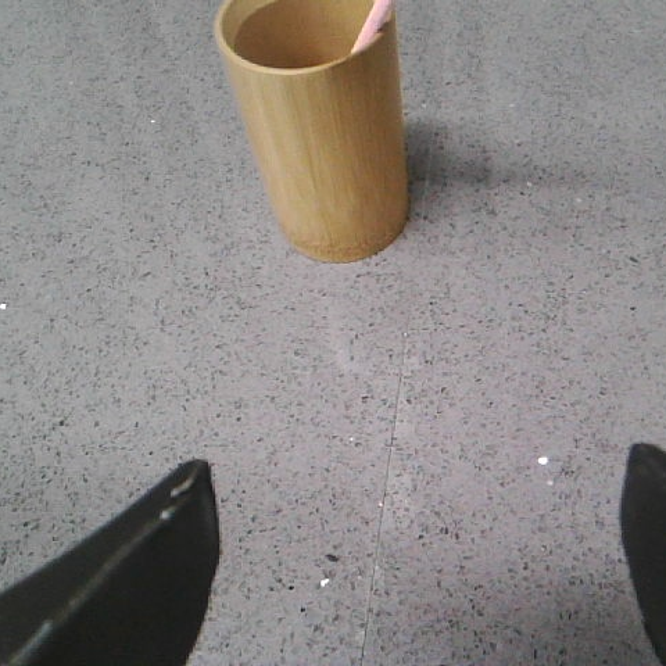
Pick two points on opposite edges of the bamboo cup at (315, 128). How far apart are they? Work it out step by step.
Actual size ≈ 7.3 cm
Endpoints: (248, 134), (401, 122)
Size in pixels = sqrt((401 - 248)^2 + (134 - 122)^2) = 153 px
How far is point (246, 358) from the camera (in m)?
0.36
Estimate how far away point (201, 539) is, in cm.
10.4
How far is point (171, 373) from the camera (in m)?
0.36
